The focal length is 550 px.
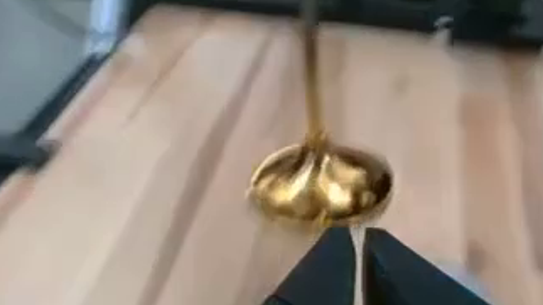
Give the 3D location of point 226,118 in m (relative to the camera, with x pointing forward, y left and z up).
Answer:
(0.445, 0.035, 0.027)

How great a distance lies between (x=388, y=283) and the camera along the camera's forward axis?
79 mm

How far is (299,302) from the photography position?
72 millimetres

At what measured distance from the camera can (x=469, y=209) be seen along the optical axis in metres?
0.367

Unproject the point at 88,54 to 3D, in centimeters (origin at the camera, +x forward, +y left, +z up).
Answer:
(52.1, 16.8, 9.0)

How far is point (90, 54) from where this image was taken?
52.1cm

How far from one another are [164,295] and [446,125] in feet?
0.840

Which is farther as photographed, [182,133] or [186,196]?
[182,133]

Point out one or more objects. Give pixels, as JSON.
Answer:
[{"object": "gold holder", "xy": [314, 103]}]

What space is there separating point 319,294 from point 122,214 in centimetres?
31.2

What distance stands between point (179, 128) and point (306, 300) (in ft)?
1.226

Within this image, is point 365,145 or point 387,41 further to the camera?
point 387,41

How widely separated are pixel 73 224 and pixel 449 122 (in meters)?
0.293

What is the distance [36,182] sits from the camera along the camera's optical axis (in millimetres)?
393

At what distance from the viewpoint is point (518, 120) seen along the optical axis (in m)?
0.441

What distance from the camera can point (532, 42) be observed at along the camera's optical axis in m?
0.518

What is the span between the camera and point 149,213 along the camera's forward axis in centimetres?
36.9

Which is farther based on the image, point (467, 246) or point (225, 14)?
point (225, 14)
